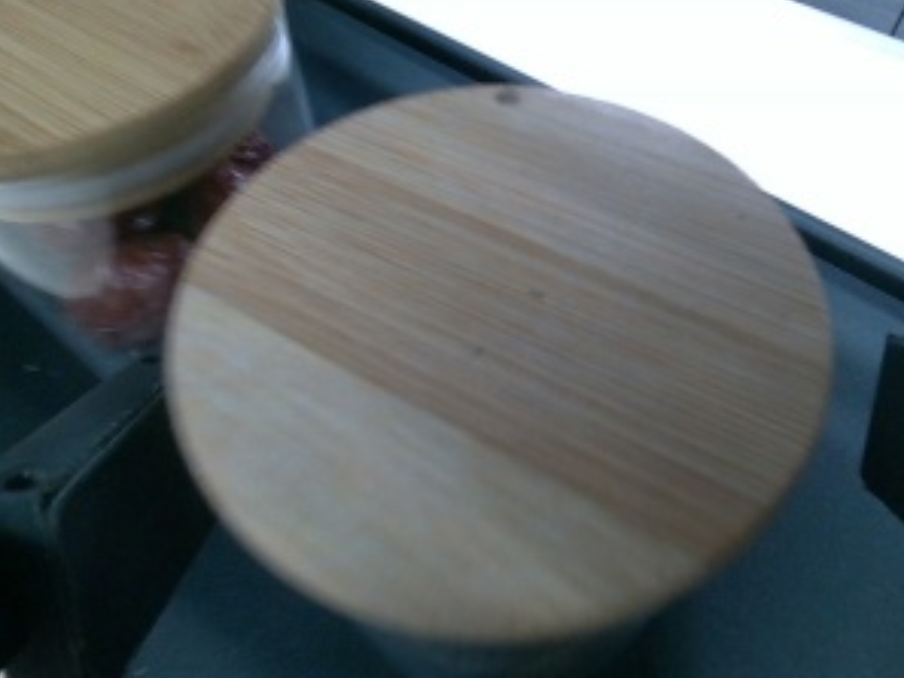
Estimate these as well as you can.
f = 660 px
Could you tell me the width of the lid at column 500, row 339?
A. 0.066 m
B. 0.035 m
A
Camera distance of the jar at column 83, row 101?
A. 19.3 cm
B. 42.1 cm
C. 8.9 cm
C
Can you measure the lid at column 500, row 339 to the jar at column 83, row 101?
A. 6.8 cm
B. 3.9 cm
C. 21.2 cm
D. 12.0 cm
A
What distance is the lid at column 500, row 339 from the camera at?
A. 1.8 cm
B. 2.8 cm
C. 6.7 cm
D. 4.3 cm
C
